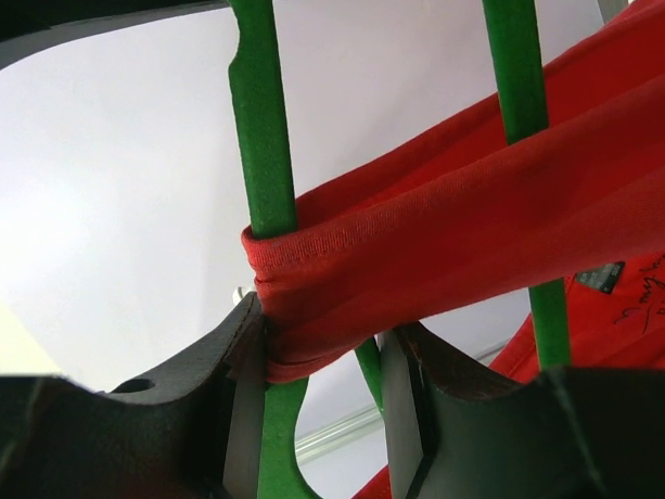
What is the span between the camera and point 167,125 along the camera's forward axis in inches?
21.87

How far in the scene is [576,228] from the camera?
0.355 ft

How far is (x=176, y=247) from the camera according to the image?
0.615 metres

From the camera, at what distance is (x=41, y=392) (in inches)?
1.30

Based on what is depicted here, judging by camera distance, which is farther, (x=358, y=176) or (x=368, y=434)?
(x=368, y=434)

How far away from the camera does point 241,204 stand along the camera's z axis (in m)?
0.595

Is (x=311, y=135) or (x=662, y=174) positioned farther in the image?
(x=311, y=135)

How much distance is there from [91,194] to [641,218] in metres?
0.632

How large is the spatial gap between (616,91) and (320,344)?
0.358 ft

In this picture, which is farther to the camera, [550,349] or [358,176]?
[550,349]

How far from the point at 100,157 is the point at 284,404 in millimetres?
554

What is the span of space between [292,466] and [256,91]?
118mm

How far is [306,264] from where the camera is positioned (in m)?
0.111

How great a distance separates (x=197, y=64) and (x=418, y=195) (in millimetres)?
515

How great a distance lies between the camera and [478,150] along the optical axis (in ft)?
0.394

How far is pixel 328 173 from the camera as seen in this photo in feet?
1.952

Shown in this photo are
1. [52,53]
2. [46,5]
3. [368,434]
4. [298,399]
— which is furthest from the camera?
[368,434]

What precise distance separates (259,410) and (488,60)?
0.569 meters

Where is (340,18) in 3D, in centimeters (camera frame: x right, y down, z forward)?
(1.0, -28.9, 53.0)

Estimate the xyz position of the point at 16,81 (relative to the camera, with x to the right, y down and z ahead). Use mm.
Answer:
(-397, -211, 531)

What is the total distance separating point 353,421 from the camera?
70.1 cm

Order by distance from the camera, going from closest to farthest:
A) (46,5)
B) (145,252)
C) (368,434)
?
(46,5) → (145,252) → (368,434)

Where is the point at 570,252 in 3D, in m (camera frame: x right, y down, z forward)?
(0.063, 0.001, 0.111)
